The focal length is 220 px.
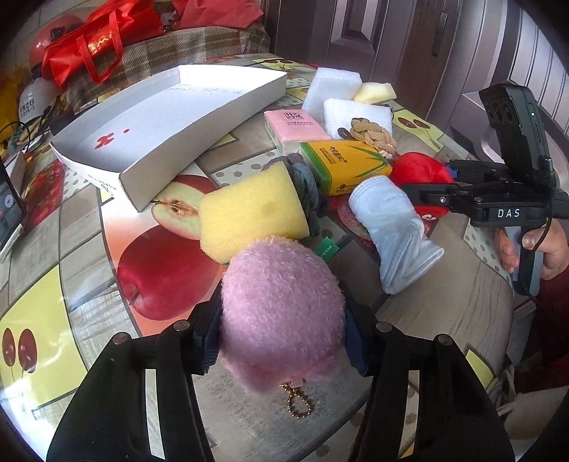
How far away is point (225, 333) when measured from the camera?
0.082 meters

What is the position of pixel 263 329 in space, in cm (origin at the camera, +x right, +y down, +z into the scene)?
(-0.7, 3.6, 7.7)

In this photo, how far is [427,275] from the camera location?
5.66 inches

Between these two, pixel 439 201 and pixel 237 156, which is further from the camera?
pixel 237 156

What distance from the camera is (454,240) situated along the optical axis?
16.9 cm

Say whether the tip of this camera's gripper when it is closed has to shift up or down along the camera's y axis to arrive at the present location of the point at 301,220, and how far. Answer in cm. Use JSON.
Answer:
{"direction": "up", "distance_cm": 4.1}

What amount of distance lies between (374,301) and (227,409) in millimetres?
110

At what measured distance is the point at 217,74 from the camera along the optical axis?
12.25 inches

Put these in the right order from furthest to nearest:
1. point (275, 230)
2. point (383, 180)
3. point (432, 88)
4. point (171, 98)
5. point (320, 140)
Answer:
point (432, 88)
point (171, 98)
point (320, 140)
point (383, 180)
point (275, 230)

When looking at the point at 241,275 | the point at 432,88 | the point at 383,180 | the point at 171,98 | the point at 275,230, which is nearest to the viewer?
the point at 241,275

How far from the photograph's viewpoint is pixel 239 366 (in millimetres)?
76

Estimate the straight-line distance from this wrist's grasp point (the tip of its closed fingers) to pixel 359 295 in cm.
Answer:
5.1

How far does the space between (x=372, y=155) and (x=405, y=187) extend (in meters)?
0.045

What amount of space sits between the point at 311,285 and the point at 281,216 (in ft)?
0.134

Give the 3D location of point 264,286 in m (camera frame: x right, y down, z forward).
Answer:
(-0.007, 0.021, 0.084)

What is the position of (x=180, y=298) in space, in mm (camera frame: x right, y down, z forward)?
(-60, 39, 117)

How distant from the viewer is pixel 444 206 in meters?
0.129

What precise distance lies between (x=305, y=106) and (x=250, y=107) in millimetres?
71

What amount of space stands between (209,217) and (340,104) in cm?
20.5

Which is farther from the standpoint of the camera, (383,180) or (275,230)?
(383,180)

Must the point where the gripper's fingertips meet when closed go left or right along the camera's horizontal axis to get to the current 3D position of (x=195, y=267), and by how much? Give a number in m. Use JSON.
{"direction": "left", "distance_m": 0.054}

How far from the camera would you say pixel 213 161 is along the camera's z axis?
0.192m

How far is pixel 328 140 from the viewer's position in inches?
7.35

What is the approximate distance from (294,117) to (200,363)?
22.3cm

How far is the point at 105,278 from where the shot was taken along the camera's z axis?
0.115 m

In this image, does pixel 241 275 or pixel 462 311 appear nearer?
pixel 241 275

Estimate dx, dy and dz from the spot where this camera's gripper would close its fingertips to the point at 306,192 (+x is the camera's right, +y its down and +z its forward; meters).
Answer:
(0.016, -0.061, 0.008)
